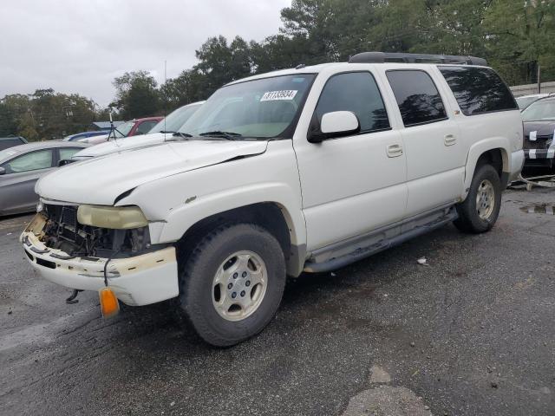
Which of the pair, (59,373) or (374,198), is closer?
(59,373)

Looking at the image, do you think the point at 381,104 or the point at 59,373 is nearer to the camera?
the point at 59,373

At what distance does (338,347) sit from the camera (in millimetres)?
3012

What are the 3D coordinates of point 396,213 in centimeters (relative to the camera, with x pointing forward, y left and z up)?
(400, -108, -5)

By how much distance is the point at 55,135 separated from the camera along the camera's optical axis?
76312 millimetres

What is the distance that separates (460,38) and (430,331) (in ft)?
134

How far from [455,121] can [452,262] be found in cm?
145

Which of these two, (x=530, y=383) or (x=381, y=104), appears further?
(x=381, y=104)

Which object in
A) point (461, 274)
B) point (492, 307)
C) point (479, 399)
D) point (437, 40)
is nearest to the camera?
point (479, 399)

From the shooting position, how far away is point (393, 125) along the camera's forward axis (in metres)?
3.96

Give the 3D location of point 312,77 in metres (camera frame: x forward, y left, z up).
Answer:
(3.56, -0.28, 1.05)

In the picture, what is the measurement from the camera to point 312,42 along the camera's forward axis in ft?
194

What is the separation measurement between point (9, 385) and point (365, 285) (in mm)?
2815

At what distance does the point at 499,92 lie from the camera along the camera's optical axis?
5.37 meters

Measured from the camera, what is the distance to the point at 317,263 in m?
3.48

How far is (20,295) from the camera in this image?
4.43m

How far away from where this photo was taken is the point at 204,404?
2502 millimetres

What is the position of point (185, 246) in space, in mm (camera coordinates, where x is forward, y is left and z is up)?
(2893, 603, -252)

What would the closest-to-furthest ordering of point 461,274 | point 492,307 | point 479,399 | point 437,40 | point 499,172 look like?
point 479,399 → point 492,307 → point 461,274 → point 499,172 → point 437,40

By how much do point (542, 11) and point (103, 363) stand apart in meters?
33.3

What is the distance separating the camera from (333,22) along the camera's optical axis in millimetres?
57719

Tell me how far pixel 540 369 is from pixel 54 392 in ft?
9.65

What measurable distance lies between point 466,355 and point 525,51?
32060 mm
